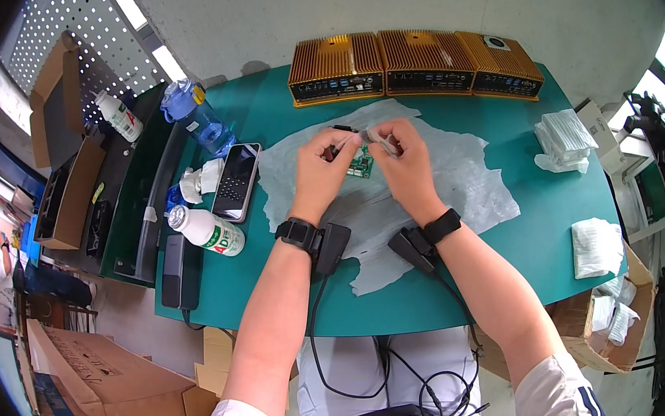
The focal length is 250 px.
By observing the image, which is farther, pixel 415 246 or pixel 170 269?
pixel 170 269

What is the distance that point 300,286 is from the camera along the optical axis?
0.313m

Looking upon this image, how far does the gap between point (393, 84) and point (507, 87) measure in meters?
0.257

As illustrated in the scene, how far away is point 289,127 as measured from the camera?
466 mm

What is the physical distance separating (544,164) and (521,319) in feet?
0.924

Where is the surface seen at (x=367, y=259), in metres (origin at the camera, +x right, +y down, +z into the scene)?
(0.049, 0.072, 0.343)

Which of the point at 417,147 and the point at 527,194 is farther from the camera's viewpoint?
the point at 527,194

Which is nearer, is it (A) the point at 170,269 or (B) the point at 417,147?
(B) the point at 417,147

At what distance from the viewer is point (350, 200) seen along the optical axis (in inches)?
15.36

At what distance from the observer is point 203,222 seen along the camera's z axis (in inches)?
11.68

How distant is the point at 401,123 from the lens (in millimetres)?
317

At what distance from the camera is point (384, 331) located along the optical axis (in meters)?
0.308

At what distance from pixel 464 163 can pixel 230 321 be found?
46.9cm

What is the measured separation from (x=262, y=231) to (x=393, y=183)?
215 millimetres

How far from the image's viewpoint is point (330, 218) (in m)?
0.380

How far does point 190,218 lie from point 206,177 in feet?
0.652

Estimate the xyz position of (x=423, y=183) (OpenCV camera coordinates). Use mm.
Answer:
(114, -32, 302)

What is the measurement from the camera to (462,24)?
0.409m

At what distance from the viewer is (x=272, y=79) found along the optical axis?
54.7 centimetres

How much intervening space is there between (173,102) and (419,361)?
2.238 feet

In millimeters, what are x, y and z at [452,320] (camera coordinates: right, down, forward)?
(165, 156, 293)
